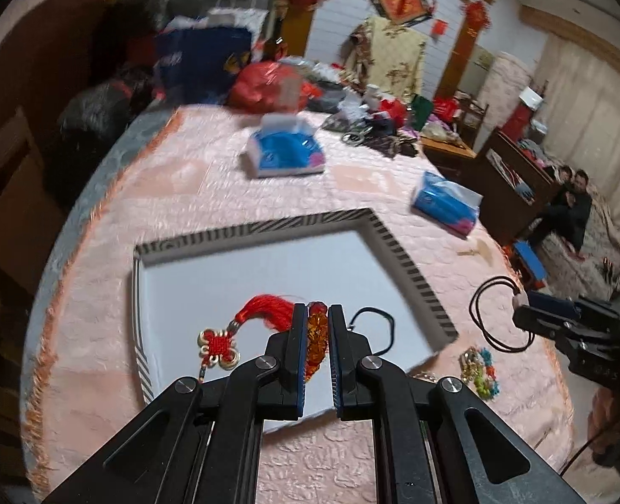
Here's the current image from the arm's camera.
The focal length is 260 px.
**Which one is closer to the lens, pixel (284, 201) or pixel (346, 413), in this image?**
Between pixel (284, 201) and pixel (346, 413), the one more in the foreground is pixel (346, 413).

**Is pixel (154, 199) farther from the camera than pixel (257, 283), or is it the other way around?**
Of pixel (154, 199) and pixel (257, 283), the one farther from the camera is pixel (154, 199).

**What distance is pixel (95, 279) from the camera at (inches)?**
The camera sees pixel (95, 279) at a depth of 9.8 inches.

